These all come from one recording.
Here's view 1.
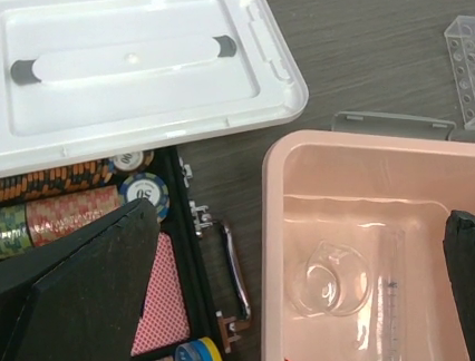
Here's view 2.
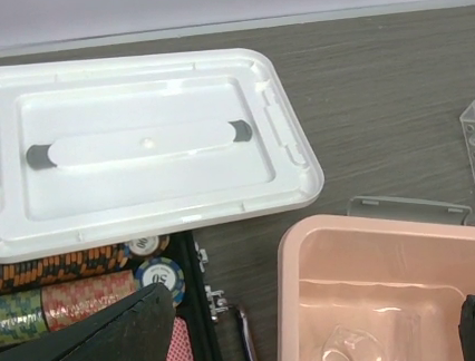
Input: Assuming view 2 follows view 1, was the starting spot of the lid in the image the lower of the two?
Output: No.
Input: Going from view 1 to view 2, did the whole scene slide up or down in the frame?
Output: Down.
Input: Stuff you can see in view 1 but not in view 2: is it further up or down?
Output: Down.
